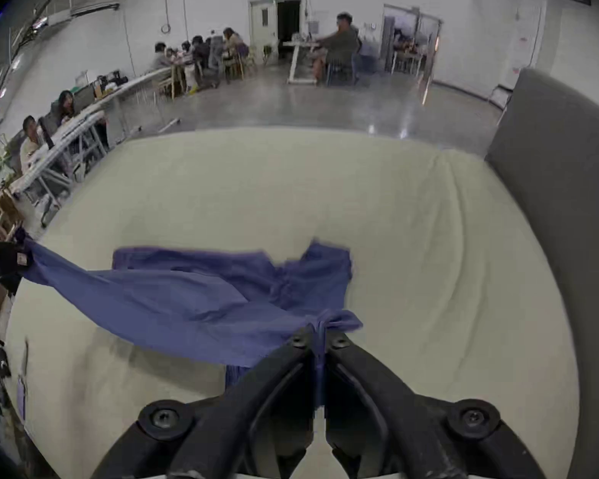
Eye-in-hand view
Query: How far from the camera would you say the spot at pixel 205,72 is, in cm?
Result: 304.8 centimetres.
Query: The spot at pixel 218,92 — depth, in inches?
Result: 124.5 inches.
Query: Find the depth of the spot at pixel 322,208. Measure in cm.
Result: 48.7 centimetres.
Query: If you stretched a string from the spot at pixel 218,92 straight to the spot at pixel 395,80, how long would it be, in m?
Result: 3.913 metres.
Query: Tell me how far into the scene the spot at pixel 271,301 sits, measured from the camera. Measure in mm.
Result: 277 millimetres.
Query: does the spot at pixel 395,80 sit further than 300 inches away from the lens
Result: No.
